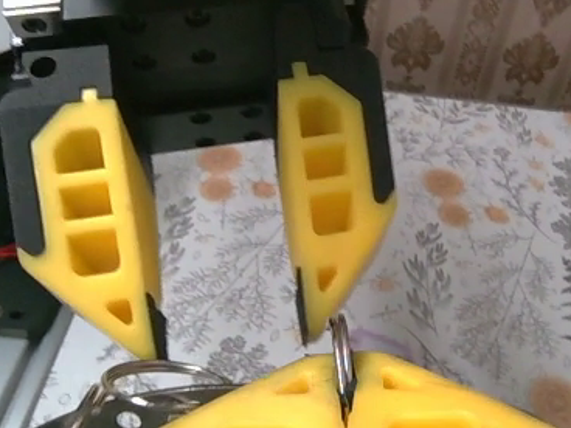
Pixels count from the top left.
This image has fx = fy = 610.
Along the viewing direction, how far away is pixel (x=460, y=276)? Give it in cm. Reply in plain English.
Estimated at 46.5 cm.

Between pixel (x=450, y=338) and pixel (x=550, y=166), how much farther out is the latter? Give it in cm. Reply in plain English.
About 14.8 cm further away.

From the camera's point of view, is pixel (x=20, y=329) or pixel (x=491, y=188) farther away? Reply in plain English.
Pixel (x=491, y=188).

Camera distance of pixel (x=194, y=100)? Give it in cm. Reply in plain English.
That's 18.3 cm.

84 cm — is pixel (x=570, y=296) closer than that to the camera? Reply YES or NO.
YES

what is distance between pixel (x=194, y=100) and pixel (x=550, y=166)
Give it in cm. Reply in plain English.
They're about 48.4 cm apart.

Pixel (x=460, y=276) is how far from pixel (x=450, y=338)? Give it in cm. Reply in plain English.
Just about 5.9 cm.

